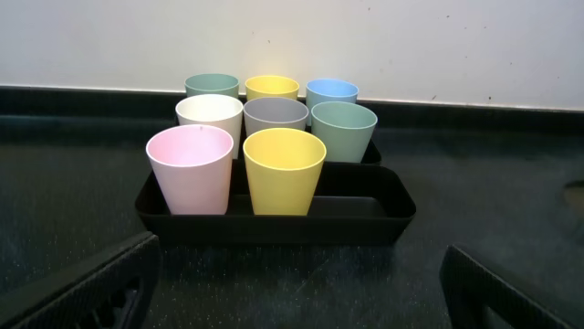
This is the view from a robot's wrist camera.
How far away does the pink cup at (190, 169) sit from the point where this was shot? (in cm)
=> 23.6 cm.
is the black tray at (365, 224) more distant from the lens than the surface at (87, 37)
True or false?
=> False.
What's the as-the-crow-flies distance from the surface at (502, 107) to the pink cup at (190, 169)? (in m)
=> 0.532 m.
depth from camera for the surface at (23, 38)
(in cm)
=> 41.8 cm.
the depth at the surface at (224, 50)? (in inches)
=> 17.3 in.
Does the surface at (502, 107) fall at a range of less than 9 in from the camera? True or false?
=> False.
